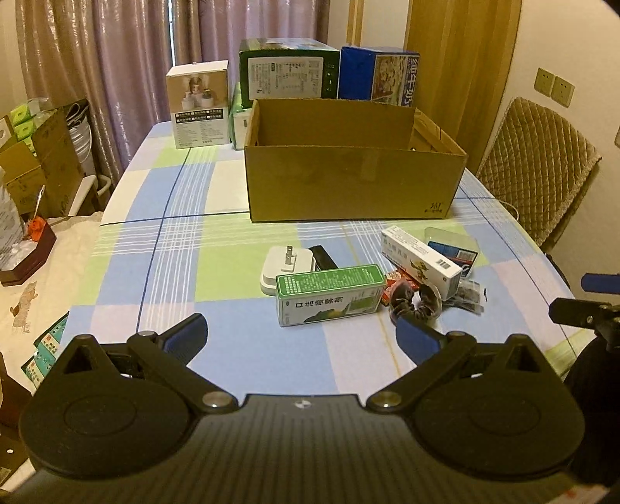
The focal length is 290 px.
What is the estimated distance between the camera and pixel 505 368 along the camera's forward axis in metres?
0.062

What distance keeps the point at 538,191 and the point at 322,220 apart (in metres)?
0.830

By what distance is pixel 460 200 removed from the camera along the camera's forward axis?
1.720 feet

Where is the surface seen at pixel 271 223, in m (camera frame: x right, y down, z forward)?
(-0.047, -0.035, 0.449)

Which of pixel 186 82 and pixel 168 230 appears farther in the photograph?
pixel 186 82

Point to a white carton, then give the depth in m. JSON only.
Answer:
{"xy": [197, 105], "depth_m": 0.548}

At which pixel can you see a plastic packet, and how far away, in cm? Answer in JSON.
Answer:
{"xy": [471, 296], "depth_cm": 32.5}

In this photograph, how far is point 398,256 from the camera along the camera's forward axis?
1.232 ft

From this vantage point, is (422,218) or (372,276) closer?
(372,276)

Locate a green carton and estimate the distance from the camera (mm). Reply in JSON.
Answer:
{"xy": [286, 74], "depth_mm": 512}

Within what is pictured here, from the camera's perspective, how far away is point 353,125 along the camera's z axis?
1.817ft

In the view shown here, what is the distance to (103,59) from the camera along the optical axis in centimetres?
102.4

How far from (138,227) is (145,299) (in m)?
0.153

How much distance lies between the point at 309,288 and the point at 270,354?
8.5cm

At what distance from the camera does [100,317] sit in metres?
0.304

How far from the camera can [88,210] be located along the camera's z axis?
1138 millimetres

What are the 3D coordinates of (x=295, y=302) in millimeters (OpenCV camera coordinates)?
(-7, 56, 288)

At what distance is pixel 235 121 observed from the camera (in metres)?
0.560

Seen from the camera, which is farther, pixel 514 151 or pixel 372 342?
pixel 514 151

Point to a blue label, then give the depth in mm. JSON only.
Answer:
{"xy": [451, 247], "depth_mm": 353}

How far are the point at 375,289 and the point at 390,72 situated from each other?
22.65 inches

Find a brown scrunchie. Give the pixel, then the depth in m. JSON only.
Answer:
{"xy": [416, 302], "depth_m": 0.331}

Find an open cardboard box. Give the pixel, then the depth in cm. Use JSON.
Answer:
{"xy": [348, 182], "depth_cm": 40.3}
